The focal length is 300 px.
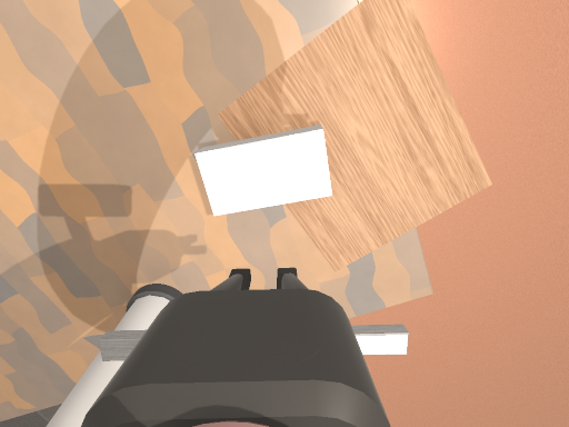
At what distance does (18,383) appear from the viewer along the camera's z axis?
21.19 inches

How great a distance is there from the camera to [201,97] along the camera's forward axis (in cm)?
34.5

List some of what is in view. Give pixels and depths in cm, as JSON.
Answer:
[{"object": "box", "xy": [266, 170], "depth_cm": 34.2}]

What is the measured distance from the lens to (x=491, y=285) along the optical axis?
1.299m

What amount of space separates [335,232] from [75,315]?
422 millimetres

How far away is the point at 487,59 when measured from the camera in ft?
3.136

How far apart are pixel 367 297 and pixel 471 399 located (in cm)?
165.7

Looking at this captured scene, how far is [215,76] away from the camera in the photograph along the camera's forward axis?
336mm

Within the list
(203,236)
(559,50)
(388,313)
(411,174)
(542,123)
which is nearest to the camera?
(411,174)

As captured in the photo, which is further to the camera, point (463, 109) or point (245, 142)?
point (463, 109)

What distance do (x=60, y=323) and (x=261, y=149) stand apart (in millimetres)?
436

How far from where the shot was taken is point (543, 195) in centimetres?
113.4

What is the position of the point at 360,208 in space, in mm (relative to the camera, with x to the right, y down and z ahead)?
(99, -7, 397)

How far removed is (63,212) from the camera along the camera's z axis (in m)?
0.405

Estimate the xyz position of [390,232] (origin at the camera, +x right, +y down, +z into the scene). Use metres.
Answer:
(0.143, 0.026, 0.411)

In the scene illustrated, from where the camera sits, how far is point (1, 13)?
1.032 ft

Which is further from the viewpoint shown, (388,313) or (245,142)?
(388,313)

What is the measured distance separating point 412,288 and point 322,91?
306mm
